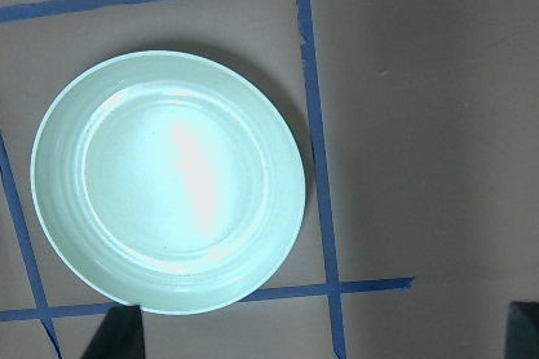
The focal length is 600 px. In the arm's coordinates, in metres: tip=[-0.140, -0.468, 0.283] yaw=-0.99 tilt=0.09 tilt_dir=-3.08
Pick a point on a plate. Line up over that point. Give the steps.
Plate: pixel (168, 176)
Spot straight below the gripper: (322, 113)
Gap right in the picture ≈ -0.113 m
Gap up in the picture ≈ -0.044 m
Picture right, in the arm's axes = (cos(yaw), sin(yaw)) = (cos(-0.99), sin(-0.99)) = (0.549, -0.836)
Picture up, in the arm's axes = (-sin(yaw), cos(yaw)) = (0.836, 0.549)
Move = gap right × picture right + gap up × picture up = -0.113 × (0.549, -0.836) + (-0.044) × (0.836, 0.549) = (-0.099, 0.070) m
New position = tip + move = (-0.140, -0.468) + (-0.099, 0.070) = (-0.239, -0.398) m
Length of the move = √((-0.099)² + 0.070²) = 0.121 m
Lined up already (within 0.02 m)? 0.121 ≥ 0.02, so no
